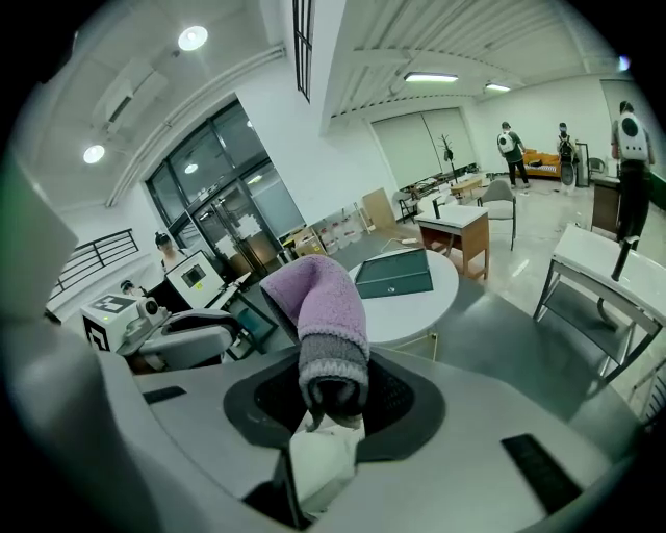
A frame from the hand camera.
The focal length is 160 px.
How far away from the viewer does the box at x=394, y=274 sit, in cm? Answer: That's 44.7 centimeters.
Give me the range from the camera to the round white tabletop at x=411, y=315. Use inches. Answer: Looks like 14.7 inches.
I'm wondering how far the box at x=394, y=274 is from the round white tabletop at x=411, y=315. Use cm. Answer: It comes to 13.0 centimeters.
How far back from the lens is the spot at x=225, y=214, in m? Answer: The depth is 3.240 meters.
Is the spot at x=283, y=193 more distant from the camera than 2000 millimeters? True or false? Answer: true
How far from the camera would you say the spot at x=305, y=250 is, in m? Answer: The depth is 2.916 meters.
